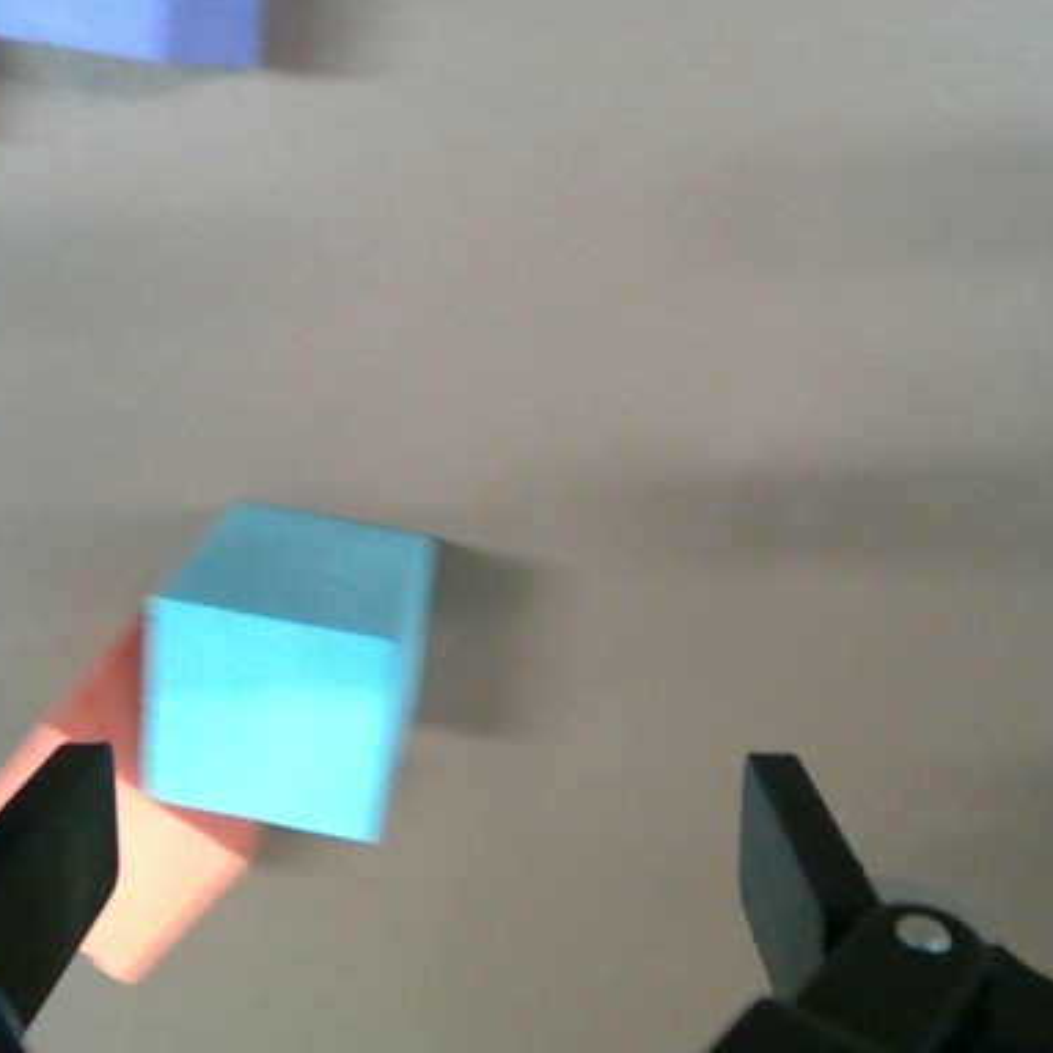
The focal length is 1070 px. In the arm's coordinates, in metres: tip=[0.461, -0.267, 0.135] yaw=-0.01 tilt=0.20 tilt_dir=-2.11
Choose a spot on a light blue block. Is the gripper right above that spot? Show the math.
Light blue block: at (284, 666)
Going straight down, the gripper lands at: (513, 492)
Offset right in the image ≈ -0.051 m
Offset up in the image ≈ -0.024 m
Image right, in the arm's axes = (cos(yaw), sin(yaw)) = (cos(-0.01), sin(-0.01)) = (1.000, -0.010)
Image up, in the arm's axes = (-sin(yaw), cos(yaw)) = (0.010, 1.000)
Move = offset right × image right + offset up × image up = -0.051 × (1.000, -0.010) + (-0.024) × (0.010, 1.000) = (-0.051, -0.023) m
New position = tip + move = (0.461, -0.267) + (-0.051, -0.023) = (0.410, -0.290) m
Length of the move = √((-0.051)² + (-0.023)²) = 0.056 m
Lined up (within 0.02 m)? 0.056 ≥ 0.02, so no
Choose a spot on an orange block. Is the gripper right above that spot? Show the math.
Orange block: at (171, 870)
Going straight down, the gripper lands at: (513, 492)
Offset right in the image ≈ -0.086 m
Offset up in the image ≈ -0.086 m
Image right, in the arm's axes = (cos(yaw), sin(yaw)) = (cos(-0.01), sin(-0.01)) = (1.000, -0.010)
Image up, in the arm's axes = (-sin(yaw), cos(yaw)) = (0.010, 1.000)
Move = offset right × image right + offset up × image up = -0.086 × (1.000, -0.010) + (-0.086) × (0.010, 1.000) = (-0.087, -0.085) m
New position = tip + move = (0.461, -0.267) + (-0.087, -0.085) = (0.374, -0.352) m
Length of the move = √((-0.087)² + (-0.085)²) = 0.122 m
Lined up (within 0.02 m)? 0.122 ≥ 0.02, so no
